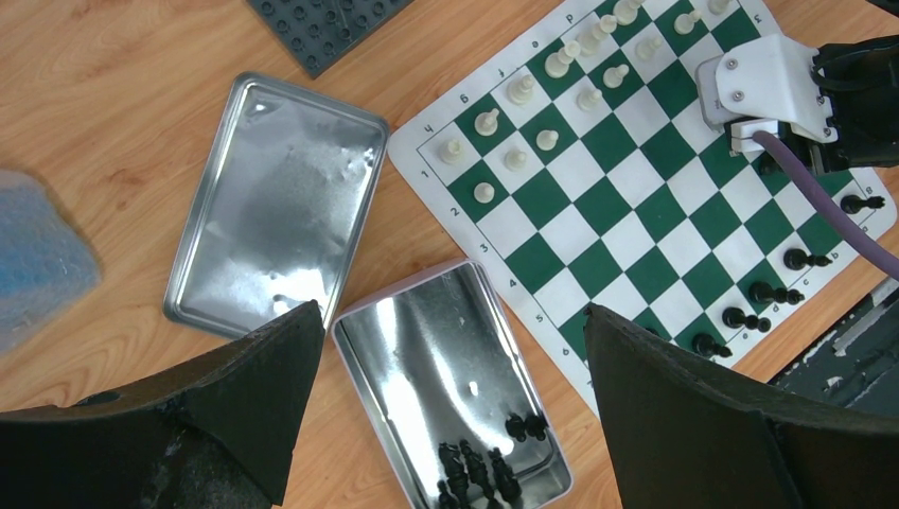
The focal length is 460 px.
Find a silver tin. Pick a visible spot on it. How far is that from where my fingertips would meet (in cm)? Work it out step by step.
Where the fingertips would meet: pixel (453, 312), depth ~ 14.9 cm
Silver tin: pixel (279, 209), depth ~ 34.6 cm
Forward = object depth - fingertip depth = 34.6 - 14.9 = 19.7 cm
Right of the fingertips ~ -13.4 cm
Down from the fingertips ~ -5.5 cm
Total distance = sqrt(forward**2 + right**2 + down**2) = sqrt(19.7**2 + (-13.4)**2 + (-5.5)**2) = 24.5 cm
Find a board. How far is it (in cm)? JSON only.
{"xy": [638, 223], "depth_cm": 38.3}
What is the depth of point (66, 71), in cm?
32.5
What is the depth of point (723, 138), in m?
0.389
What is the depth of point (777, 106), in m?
0.257
